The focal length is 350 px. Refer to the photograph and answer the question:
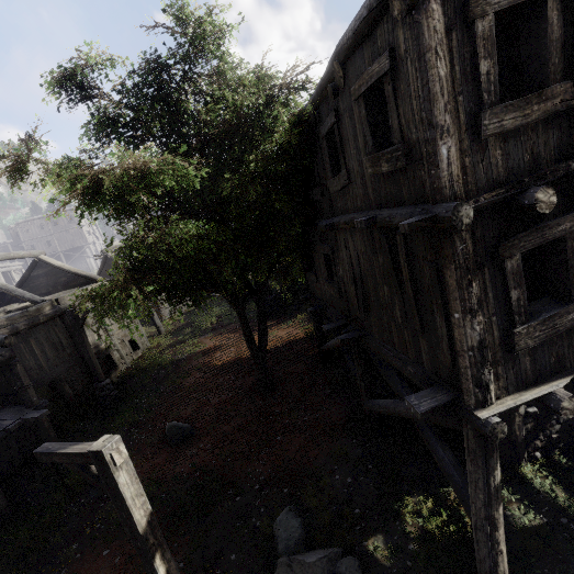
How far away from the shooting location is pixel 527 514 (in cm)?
670

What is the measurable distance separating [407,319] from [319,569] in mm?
4811

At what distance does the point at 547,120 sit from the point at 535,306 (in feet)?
8.23

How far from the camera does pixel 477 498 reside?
204 inches

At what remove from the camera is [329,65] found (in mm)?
6702

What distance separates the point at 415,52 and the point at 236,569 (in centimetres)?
952

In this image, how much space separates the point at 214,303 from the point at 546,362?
82.0 ft

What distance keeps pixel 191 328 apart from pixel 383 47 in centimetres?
2144

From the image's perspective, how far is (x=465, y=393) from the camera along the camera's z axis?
4.96 meters

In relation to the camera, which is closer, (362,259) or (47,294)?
(362,259)

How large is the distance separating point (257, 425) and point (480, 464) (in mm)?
8054

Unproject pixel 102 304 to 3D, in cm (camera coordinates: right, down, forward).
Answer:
(-447, 44, 841)

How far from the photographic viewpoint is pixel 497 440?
4.63 m

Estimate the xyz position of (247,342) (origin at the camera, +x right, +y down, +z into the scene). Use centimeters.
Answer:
(-150, 215, 1319)

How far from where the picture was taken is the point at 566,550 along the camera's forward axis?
6.00 m

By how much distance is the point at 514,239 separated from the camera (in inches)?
183

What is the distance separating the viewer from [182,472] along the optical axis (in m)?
10.6

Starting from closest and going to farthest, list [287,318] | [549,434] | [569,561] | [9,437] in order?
[569,561], [549,434], [9,437], [287,318]

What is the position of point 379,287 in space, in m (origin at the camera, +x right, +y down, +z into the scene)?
(1.83, 0.02, 7.04)

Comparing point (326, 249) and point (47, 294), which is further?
point (47, 294)

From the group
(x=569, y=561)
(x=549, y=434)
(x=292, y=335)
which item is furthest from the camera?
(x=292, y=335)

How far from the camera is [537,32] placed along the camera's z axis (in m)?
4.54

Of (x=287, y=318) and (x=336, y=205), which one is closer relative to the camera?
(x=336, y=205)
